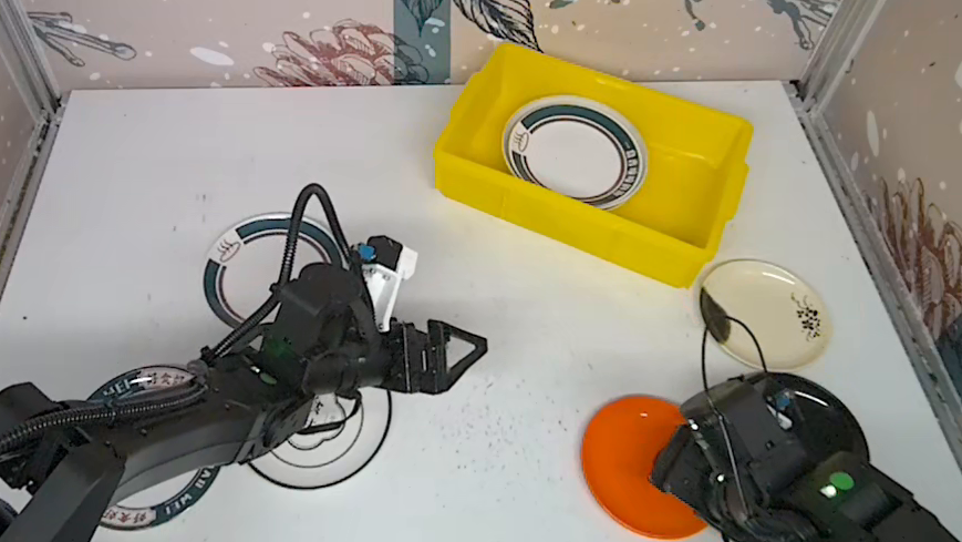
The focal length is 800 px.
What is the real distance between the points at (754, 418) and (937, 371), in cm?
51.7
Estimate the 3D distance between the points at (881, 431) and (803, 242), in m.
0.250
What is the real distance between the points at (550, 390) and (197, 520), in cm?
41.2
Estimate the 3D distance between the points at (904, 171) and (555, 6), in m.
0.517
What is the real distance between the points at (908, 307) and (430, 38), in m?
0.747
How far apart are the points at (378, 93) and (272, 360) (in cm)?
64.8
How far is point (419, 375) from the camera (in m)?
0.756
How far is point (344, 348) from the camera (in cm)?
73.1
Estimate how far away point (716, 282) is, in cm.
101.0
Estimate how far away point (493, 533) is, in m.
0.832
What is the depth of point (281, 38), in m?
1.234
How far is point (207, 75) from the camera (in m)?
1.271
